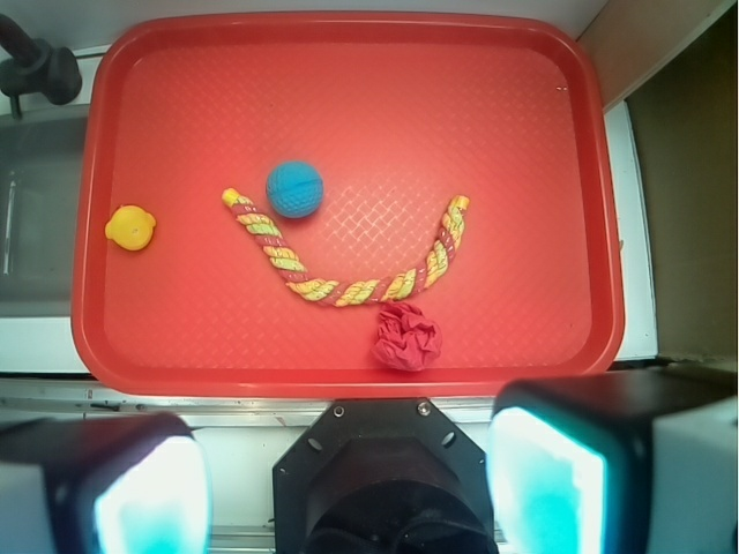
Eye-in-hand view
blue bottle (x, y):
not in frame
tray (x, y):
column 346, row 68
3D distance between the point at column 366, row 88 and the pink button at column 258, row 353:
pink button not visible
camera-to-point at column 733, row 203 distance:
22.2cm
depth to the ball at column 296, row 189:
25.0cm
pixel of the wad:
column 405, row 337
